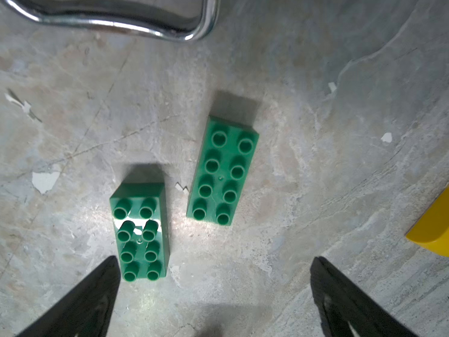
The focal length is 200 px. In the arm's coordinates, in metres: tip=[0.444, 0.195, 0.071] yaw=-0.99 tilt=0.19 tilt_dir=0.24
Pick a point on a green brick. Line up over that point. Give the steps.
Green brick: at (230, 139)
Spot straight below the gripper: (209, 212)
Error right in the image: about 0.012 m
Error up in the image: about 0.048 m
Image right, in the arm's axes = (cos(yaw), sin(yaw)) = (cos(-0.99), sin(-0.99)) = (0.549, -0.836)
Image up, in the arm's axes = (-sin(yaw), cos(yaw)) = (0.836, 0.549)
Move = error right * image right + error up * image up = 0.012 * (0.549, -0.836) + 0.048 * (0.836, 0.549) = (0.047, 0.016) m
Target = tip + move = (0.444, 0.195) + (0.047, 0.016) = (0.491, 0.211) m
Length of the move = sqrt(0.047^2 + 0.016^2) = 0.050 m
Lined up to begin with (within 0.02 m)? 0.050 >= 0.02, so no
